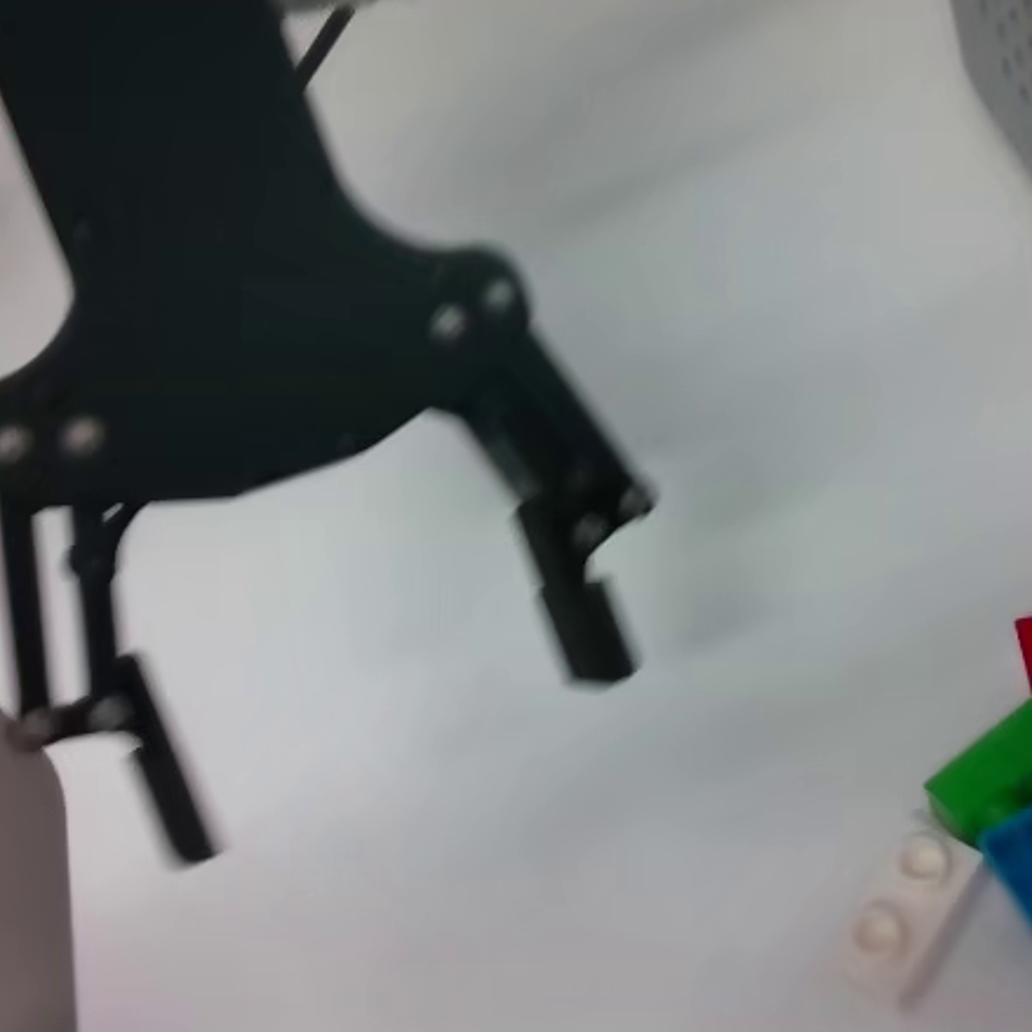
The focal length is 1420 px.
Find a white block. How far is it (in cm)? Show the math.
Position in the image: (889, 943)
Edge pixels: (863, 991), (949, 834)
Size in the image = sqrt((949 - 863)^2 + (991 - 834)^2) = 179 px
Physical size ≈ 3.3 cm
Depth = focal length * physical size / size in the image = 1420 * 3.3 / 179 = 26.2 cm
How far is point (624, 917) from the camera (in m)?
0.288
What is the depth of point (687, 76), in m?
0.429
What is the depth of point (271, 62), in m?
0.196
